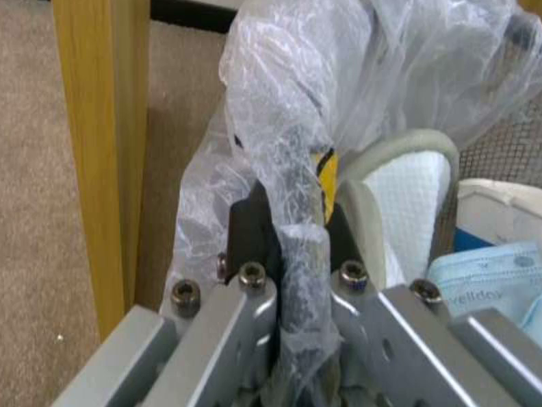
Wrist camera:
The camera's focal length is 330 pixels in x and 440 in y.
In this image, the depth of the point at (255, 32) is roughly 121 mm.
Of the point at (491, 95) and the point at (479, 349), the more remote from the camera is the point at (491, 95).
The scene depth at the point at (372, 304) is 87 mm.
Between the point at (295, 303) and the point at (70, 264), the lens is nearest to the point at (295, 303).
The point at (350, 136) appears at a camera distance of 170 mm.
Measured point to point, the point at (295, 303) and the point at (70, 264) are 401 mm apart.
